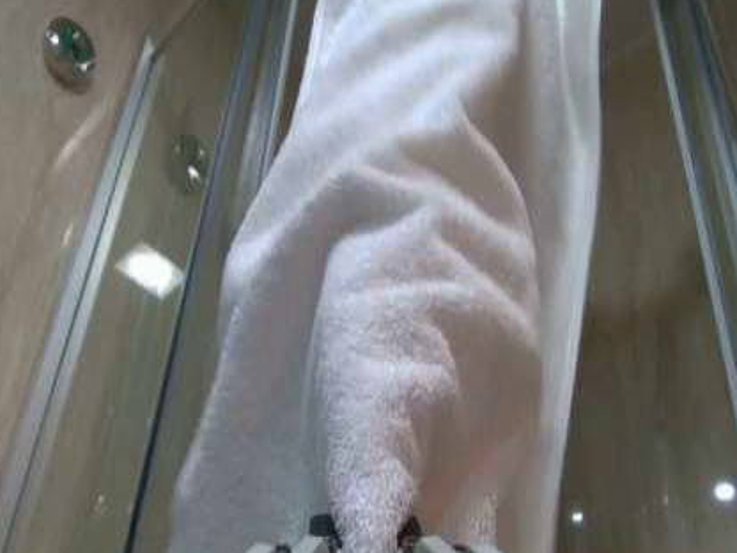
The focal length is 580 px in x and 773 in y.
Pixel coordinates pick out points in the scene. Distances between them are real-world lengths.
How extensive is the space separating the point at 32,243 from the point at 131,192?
190mm

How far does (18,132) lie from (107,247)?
0.689ft

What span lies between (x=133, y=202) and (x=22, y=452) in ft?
1.289

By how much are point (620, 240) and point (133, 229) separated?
90.7cm

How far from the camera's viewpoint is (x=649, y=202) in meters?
1.098

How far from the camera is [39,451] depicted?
2.645 ft

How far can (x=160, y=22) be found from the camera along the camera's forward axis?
126.6 centimetres

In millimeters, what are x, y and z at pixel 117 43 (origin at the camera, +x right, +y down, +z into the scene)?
(-507, -352, 1168)

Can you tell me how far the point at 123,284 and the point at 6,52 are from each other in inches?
14.90

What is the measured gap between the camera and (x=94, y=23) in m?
1.143

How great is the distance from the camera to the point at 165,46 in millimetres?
1166

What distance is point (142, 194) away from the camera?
1.066m

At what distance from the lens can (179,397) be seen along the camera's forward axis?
1.839 ft

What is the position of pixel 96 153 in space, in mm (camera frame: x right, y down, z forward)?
(-506, -172, 1061)

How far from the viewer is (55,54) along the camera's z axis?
3.425ft

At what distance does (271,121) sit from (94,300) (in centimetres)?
42.6

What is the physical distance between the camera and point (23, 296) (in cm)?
88.8

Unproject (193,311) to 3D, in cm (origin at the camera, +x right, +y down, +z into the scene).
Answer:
(-18.8, 2.8, 61.2)
